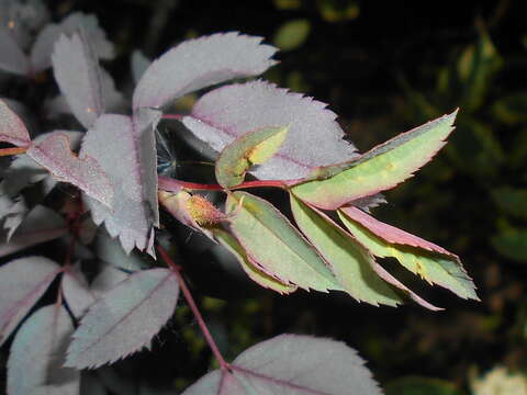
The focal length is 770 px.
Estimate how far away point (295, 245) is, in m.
0.12
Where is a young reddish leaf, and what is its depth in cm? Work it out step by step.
Pixel: (272, 112)
Endpoints: (195, 103), (354, 151)
Apparent size = sqrt((354 - 195)^2 + (151 - 103)^2) = 166 px
True size ≈ 2.9 cm
Distance = focal length * true size / apparent size = 770 * 2.9 / 166 = 13.5 cm
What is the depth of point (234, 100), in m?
0.14
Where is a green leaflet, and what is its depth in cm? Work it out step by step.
Pixel: (376, 166)
Endpoints: (305, 201), (452, 128)
Apparent size = sqrt((452 - 305)^2 + (201 - 128)^2) = 164 px
True size ≈ 2.5 cm
Distance = focal length * true size / apparent size = 770 * 2.5 / 164 = 11.7 cm
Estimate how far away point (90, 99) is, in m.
0.15
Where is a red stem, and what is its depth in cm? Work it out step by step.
Pixel: (214, 187)
Endpoints: (159, 184), (298, 180)
Apparent size = sqrt((298 - 159)^2 + (184 - 180)^2) = 139 px
True size ≈ 2.4 cm
Distance = focal length * true size / apparent size = 770 * 2.4 / 139 = 13.3 cm
